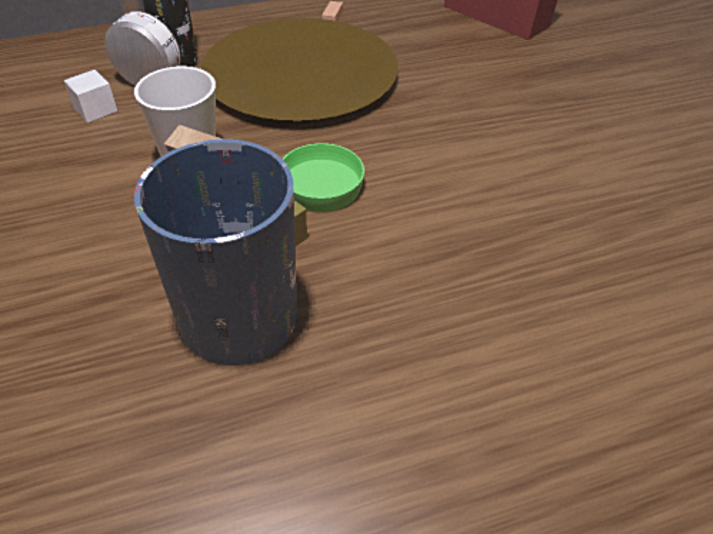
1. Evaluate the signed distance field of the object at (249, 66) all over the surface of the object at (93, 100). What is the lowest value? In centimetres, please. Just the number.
11
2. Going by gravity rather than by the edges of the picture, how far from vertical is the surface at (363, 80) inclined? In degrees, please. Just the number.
74
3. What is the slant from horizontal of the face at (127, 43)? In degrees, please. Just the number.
90
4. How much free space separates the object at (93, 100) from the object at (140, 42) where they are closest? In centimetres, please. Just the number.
3
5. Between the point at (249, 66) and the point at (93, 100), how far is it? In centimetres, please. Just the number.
20
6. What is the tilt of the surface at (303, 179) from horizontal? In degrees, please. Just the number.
0
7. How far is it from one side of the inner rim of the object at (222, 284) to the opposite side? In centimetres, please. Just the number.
10
